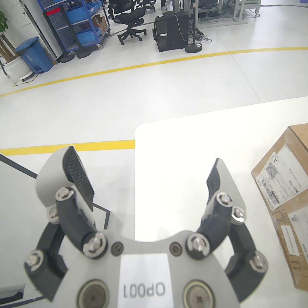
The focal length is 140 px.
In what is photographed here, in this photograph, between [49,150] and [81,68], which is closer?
[49,150]

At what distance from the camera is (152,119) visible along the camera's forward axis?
4.588 ft

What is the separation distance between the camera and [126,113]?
150.4 centimetres

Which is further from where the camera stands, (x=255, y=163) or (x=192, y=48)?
(x=192, y=48)

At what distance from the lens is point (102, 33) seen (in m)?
2.742

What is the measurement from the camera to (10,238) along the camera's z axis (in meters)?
0.315

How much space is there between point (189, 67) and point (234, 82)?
2.091 ft

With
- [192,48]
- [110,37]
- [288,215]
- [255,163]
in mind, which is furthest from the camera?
[110,37]

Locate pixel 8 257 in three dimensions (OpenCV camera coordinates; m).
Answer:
(-0.362, 0.260, 0.303)

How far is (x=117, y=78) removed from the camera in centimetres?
194.2

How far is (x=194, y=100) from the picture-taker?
57.03 inches

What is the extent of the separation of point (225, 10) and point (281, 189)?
4.081m

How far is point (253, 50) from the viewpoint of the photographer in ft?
5.906

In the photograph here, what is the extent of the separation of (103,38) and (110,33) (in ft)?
0.865

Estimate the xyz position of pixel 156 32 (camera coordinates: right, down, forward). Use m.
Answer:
(0.036, -1.813, 1.980)

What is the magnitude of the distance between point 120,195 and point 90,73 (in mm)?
2155

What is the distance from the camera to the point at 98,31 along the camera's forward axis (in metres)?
2.577

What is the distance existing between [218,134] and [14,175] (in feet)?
1.910

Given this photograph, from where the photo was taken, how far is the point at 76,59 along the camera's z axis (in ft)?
8.641

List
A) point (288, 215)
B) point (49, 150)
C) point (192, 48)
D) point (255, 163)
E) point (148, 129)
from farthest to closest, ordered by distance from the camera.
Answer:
point (192, 48), point (49, 150), point (148, 129), point (255, 163), point (288, 215)

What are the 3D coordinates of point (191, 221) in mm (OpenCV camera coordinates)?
(84, 149, 311)

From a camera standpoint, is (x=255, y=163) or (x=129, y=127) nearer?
(x=255, y=163)

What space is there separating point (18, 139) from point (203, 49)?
278.1 cm
